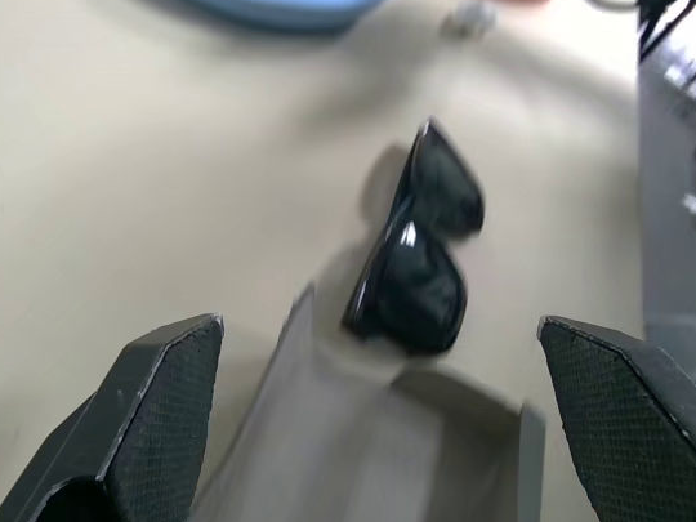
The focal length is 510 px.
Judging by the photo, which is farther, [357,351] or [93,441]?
[357,351]

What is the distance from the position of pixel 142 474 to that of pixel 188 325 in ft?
0.110

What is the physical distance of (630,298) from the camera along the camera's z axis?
289 mm

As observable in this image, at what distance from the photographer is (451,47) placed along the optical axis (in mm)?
389

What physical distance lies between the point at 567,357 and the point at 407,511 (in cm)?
11.3

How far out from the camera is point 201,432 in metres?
0.089

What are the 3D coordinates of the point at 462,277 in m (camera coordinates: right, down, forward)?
(0.052, 0.008, 0.237)

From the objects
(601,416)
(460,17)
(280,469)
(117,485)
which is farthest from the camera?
(460,17)

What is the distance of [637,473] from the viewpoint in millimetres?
71

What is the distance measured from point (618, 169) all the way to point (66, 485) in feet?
1.294

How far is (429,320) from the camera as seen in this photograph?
0.699ft

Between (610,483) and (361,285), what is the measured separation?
138mm

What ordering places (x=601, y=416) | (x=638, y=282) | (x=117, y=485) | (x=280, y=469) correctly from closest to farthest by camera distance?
(x=117, y=485) < (x=601, y=416) < (x=280, y=469) < (x=638, y=282)

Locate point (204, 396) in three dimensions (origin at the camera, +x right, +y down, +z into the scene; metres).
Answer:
(-0.027, 0.025, 0.092)

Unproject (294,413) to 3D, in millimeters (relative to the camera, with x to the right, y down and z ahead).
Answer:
(-20, 57, 189)

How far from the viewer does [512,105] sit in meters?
0.370

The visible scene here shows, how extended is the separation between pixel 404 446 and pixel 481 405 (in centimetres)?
4.3

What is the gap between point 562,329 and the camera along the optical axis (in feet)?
0.325

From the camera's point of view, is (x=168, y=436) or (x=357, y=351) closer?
(x=168, y=436)

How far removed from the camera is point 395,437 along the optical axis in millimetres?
196

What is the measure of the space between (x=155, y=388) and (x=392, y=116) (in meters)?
0.271

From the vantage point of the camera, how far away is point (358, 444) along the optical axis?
0.190m

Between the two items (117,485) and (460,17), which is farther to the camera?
(460,17)
